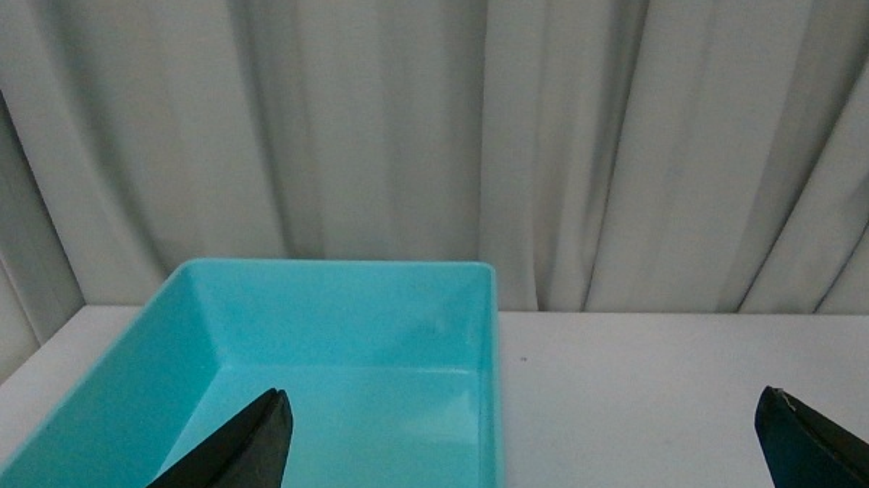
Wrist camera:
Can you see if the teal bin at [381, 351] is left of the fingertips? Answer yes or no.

yes

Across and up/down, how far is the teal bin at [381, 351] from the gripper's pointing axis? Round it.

The gripper should go 8 cm left and 22 cm down.

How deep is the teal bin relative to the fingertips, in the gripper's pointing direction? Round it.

That'd be 30 cm.

